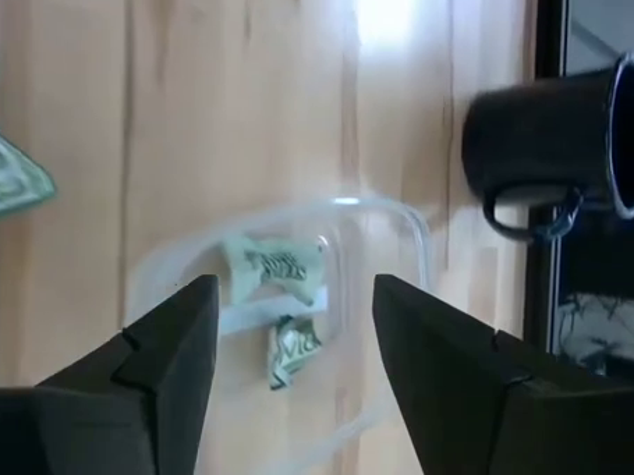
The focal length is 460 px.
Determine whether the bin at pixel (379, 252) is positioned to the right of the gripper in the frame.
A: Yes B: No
A
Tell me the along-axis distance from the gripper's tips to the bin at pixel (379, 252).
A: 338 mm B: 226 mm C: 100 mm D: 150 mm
D
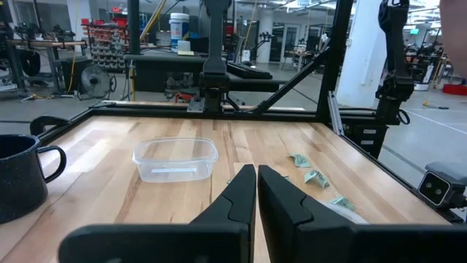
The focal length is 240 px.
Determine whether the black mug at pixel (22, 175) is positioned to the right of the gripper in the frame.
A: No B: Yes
A
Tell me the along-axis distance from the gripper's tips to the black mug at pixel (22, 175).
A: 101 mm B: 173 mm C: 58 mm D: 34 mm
B
